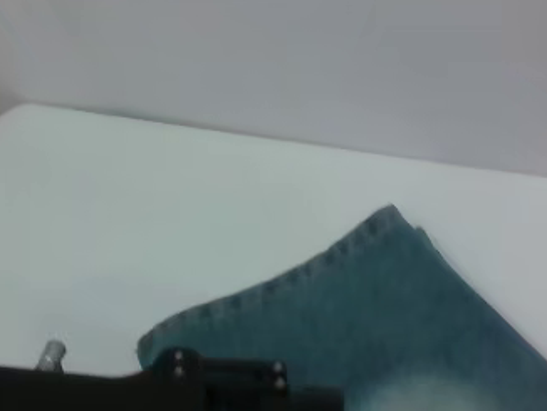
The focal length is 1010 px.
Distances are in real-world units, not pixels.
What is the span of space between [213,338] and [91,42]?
309 mm

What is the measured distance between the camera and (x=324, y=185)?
0.677m

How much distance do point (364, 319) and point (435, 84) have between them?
0.141 meters

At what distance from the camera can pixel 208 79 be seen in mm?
735

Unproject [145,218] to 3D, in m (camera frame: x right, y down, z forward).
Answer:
(-0.094, 0.010, 0.741)

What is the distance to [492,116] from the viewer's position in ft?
1.904

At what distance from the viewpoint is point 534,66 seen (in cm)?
53.2

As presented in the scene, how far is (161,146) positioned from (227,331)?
25.8 cm

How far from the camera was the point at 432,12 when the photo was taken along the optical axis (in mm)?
548

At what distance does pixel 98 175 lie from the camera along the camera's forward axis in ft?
2.695

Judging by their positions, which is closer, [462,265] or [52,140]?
[462,265]

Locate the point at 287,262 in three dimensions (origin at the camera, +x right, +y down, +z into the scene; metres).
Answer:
(0.009, 0.035, 0.632)

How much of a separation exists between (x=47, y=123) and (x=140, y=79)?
0.593 feet

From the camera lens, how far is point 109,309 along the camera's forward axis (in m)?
0.674

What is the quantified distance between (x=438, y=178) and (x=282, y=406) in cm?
23.1

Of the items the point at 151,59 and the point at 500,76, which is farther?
the point at 151,59

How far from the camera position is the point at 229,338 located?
1.928 ft

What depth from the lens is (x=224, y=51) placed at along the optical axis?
69.8 centimetres

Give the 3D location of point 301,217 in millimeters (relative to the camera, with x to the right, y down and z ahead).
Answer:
(18, 8, 663)

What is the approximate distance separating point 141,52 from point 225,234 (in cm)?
16.9
